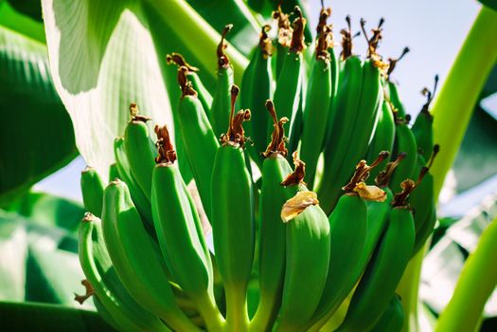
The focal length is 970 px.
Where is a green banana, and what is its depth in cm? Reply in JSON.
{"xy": [352, 117], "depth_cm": 83.5}
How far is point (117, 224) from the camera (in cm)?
75.7
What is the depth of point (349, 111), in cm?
83.6
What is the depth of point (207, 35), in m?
0.969
